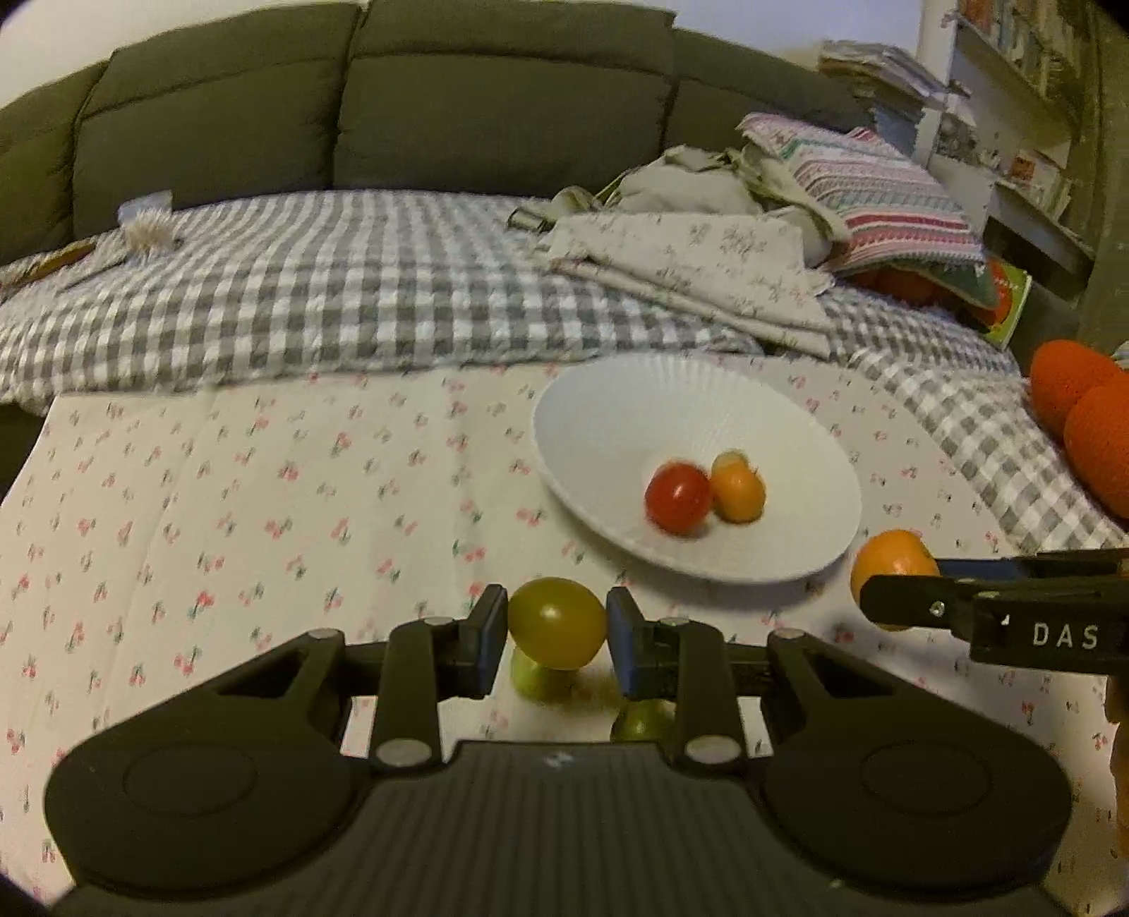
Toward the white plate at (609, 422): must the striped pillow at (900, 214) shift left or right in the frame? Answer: Left
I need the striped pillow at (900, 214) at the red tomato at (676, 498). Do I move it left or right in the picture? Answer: Left
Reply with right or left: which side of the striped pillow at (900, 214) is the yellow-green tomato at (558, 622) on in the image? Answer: Left
